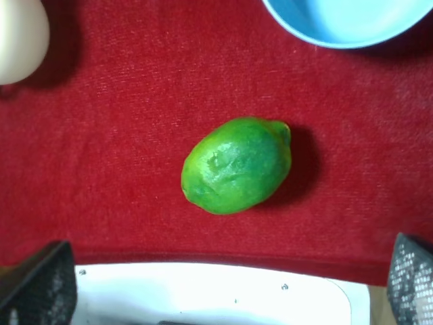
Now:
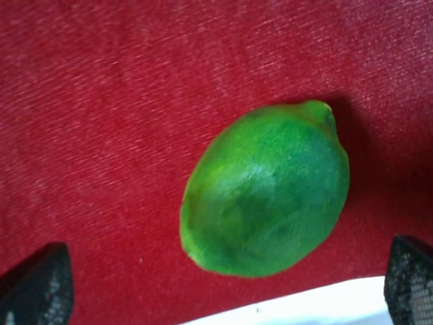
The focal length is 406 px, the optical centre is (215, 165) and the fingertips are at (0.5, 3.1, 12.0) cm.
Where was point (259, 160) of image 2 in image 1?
[231, 139]
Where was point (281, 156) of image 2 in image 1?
[244, 140]
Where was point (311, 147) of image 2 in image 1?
[262, 141]
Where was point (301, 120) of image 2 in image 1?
[263, 126]
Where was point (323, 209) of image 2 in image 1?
[259, 177]
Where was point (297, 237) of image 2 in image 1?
[240, 188]
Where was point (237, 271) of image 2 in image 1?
[204, 202]
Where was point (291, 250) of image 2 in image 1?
[236, 196]
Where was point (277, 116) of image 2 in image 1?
[250, 120]
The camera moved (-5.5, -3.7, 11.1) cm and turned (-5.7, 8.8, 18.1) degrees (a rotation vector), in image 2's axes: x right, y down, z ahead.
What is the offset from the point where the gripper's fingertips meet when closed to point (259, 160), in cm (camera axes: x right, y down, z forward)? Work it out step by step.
In image 1: (231, 139)
Lens distortion: small
Without the rotation = (231, 139) rotated by (5.7, -8.8, -18.1) degrees = (154, 104)
Shift in x = 154 - 259 = -105 px
Pixels from centre = 154 - 215 = -61 px
Depth = (focal length * move right - pixels from centre * move ahead) / shift = (406 * (-5.5) - (-61) * 11.1) / (-105) = (-2233 - (-677.1)) / (-105) = -1555.9 / (-105) = 14.8 cm
Right of the camera = (x - centre x) * depth / focal length = (259 - 215) * 14.8 / 406 = 1.6 cm
Down from the camera = (y - centre y) * depth / focal length = (160 - 165) * 14.8 / 406 = -0.2 cm
From the fingertips = (right, down, depth) - fingertips = (1.6, -0.2, 14.8) - (0.5, 3.1, 12.0) = (1.1, -3.3, 2.8) cm
Between the fingers? no
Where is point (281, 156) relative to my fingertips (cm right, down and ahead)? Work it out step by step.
In image 1: (244, 140)
Lens distortion: small
Without the rotation = (244, 140) rotated by (5.7, -8.8, -18.1) degrees = (167, 102)
Shift in x = 167 - 281 = -114 px
Pixels from centre = 167 - 215 = -48 px
Depth = (focal length * move right - pixels from centre * move ahead) / shift = (406 * (-5.5) - (-48) * 11.1) / (-114) = (-2233 - (-532.8)) / (-114) = -1700.2 / (-114) = 14.9 cm
Right of the camera = (x - centre x) * depth / focal length = (281 - 215) * 14.9 / 406 = 2.4 cm
Down from the camera = (y - centre y) * depth / focal length = (156 - 165) * 14.9 / 406 = -0.3 cm
From the fingertips = (right, down, depth) - fingertips = (2.4, -0.3, 14.9) - (0.5, 3.1, 12.0) = (1.9, -3.4, 2.9) cm
Between the fingers? no
